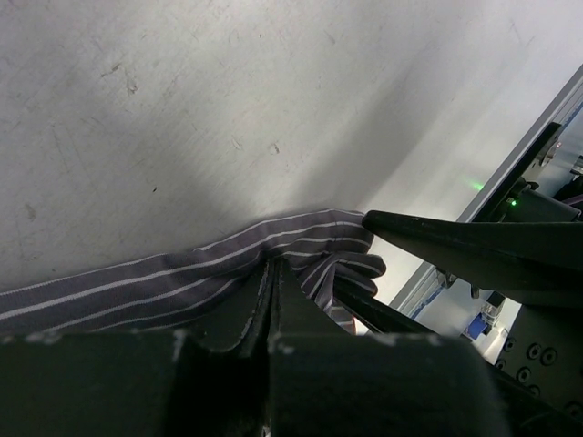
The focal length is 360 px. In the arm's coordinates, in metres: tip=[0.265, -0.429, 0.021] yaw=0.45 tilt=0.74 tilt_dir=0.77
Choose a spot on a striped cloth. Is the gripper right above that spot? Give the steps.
Striped cloth: at (158, 291)
Spot straight below the gripper: (270, 257)
Offset right in the image ≈ -0.049 m
Offset up in the image ≈ 0.021 m (as if seen from straight overhead; perspective puts the point's pixel below the landing spot)
Image right, in the arm's axes = (cos(yaw), sin(yaw)) = (cos(0.45), sin(0.45)) = (0.900, 0.435)
Image up, in the arm's axes = (-sin(yaw), cos(yaw)) = (-0.435, 0.900)
Move = offset right × image right + offset up × image up = -0.049 × (0.900, 0.435) + 0.021 × (-0.435, 0.900) = (-0.053, -0.002) m
New position = tip + move = (0.265, -0.429) + (-0.053, -0.002) = (0.212, -0.431) m
Length of the move = √((-0.053)² + (-0.002)²) = 0.053 m
Lined up (within 0.02 m)? 0.053 ≥ 0.02, so no
